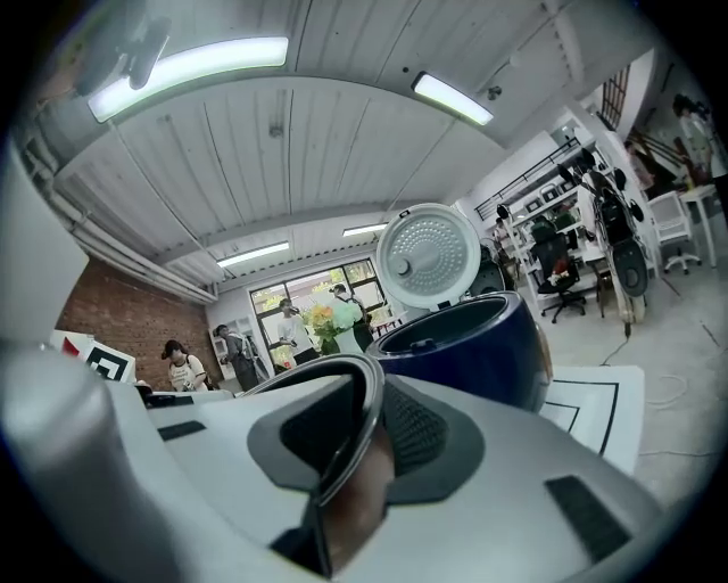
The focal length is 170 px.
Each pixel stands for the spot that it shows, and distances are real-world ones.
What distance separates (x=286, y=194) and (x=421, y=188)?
8.165 feet

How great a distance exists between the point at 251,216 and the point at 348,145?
163.5 centimetres

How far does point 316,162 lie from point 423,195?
2.45 meters

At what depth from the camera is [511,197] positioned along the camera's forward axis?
7.070ft

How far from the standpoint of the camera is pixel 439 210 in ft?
1.26

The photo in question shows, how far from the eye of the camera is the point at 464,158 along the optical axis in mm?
2316

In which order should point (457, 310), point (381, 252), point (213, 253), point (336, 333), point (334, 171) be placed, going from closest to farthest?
1. point (457, 310)
2. point (381, 252)
3. point (336, 333)
4. point (334, 171)
5. point (213, 253)

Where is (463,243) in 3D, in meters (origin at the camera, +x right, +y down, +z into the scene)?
(0.227, -0.117, 0.370)

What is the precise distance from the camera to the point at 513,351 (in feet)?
0.49

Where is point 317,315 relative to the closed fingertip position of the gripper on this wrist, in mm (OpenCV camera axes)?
(-146, 20, 401)

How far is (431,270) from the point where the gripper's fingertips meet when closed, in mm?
368

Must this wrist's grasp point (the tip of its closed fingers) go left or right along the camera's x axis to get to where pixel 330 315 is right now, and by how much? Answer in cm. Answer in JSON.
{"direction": "left", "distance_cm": 10.6}

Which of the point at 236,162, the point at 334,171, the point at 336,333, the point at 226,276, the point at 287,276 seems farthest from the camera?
the point at 287,276

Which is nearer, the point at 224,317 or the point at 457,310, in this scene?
the point at 457,310

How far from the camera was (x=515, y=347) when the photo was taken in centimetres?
15.2

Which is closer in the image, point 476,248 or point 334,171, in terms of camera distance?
point 476,248

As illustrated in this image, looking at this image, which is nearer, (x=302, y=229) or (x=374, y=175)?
(x=374, y=175)

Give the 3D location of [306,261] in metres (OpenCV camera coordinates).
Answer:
(-1.578, -0.785, 4.205)

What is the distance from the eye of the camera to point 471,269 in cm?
35.9

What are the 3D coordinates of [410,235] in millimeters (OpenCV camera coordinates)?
(112, -152, 439)

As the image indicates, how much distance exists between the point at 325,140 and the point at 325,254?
10.132ft

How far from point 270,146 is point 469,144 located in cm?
278.8

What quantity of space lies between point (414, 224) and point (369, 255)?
451.3 cm

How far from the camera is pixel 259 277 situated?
3706 millimetres

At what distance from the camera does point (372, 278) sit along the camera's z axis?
4.88 meters

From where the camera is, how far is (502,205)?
2.17 m

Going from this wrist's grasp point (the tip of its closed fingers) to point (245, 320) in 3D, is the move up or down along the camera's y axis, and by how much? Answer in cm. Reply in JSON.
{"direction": "down", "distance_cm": 56.8}
